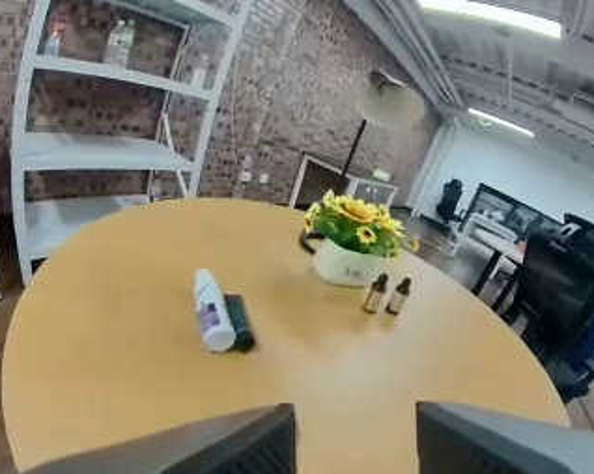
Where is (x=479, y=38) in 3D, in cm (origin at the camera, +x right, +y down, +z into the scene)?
(220.1, -267.4, 278.3)

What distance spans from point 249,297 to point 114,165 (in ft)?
4.424

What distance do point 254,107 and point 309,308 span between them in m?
2.447

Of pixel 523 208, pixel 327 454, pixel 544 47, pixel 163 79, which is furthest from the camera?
pixel 523 208

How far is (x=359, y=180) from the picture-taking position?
110.24 inches

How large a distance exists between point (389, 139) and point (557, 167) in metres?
3.159

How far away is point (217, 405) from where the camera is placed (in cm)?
26.5

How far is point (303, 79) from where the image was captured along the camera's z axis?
269.8cm

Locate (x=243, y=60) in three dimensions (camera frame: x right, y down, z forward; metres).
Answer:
(-0.481, -1.455, 2.196)

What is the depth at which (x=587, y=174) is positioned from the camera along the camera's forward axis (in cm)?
329.7

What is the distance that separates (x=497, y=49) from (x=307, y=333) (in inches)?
171.25

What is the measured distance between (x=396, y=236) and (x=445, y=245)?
4.589 meters

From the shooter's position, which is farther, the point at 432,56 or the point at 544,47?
the point at 432,56

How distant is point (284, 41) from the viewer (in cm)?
233.5

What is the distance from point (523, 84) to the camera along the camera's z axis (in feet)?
9.672

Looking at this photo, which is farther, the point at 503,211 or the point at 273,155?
the point at 503,211

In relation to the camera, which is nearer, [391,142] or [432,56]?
[432,56]

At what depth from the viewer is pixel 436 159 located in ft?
17.569

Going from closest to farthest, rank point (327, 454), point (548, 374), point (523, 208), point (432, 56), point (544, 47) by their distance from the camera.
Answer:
point (327, 454) < point (548, 374) < point (544, 47) < point (432, 56) < point (523, 208)

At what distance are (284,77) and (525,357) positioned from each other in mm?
2817

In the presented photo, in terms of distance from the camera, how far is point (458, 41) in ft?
10.314

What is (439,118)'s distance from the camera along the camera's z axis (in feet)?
17.285

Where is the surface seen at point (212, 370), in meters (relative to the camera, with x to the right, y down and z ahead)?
(-0.101, 0.150, 0.304)
